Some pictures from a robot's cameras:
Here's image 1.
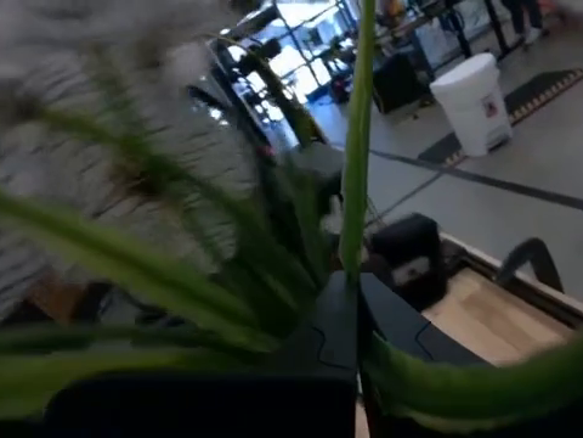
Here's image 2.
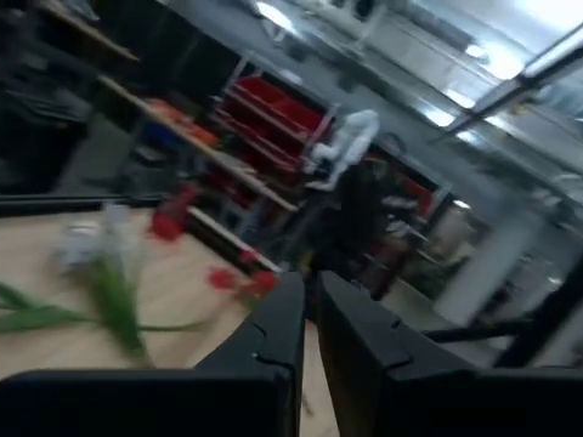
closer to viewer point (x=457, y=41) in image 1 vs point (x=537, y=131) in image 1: Point (x=537, y=131) in image 1
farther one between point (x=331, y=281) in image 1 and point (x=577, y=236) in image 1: Point (x=577, y=236) in image 1
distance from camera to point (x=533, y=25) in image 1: 4.38 m
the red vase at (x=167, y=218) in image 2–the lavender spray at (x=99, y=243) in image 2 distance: 0.26 m
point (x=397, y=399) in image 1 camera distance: 0.07 m
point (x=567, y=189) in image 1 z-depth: 2.10 m
